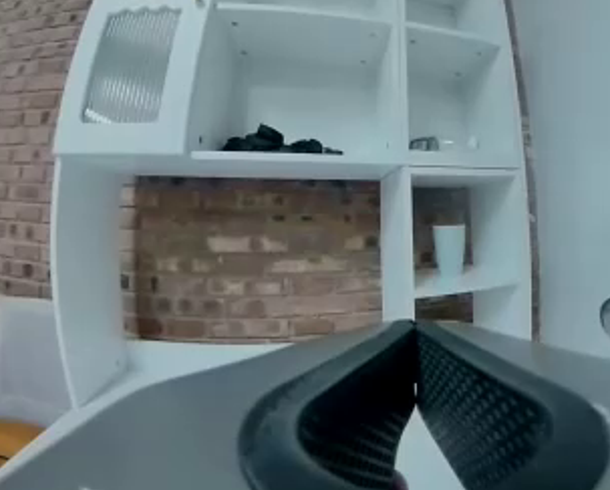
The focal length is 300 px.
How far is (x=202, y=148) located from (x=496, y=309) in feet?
2.574

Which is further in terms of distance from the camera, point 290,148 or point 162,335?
point 162,335

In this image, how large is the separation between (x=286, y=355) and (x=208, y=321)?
0.875 meters

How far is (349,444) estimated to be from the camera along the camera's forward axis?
0.082 meters

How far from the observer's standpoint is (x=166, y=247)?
2.950 feet

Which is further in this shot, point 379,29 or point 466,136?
point 466,136

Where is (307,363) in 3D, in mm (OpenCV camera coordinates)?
(-1, 34, 89)

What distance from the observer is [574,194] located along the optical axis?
685 millimetres

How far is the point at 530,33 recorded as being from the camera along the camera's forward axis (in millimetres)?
739

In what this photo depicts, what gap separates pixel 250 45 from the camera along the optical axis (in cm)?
69.2

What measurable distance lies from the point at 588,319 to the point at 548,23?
1070mm

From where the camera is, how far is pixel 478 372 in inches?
2.84

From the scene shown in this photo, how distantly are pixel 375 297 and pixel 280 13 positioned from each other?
2.545 feet

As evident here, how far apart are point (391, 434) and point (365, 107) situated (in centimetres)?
82.3

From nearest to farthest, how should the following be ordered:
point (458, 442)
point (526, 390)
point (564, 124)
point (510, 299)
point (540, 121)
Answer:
point (526, 390) < point (458, 442) < point (510, 299) < point (564, 124) < point (540, 121)

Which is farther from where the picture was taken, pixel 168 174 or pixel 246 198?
pixel 246 198

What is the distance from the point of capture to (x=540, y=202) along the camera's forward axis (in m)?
0.843

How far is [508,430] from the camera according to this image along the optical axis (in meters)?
0.062

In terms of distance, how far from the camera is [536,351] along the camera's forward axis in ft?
0.234

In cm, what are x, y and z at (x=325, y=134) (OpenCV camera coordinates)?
(4.3, -29.4, 79.1)

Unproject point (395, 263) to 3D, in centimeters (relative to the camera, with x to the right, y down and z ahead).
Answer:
(19.1, 4.4, 64.8)

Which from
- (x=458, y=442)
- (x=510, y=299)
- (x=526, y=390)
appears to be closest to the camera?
(x=526, y=390)

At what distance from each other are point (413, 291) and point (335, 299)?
0.356m
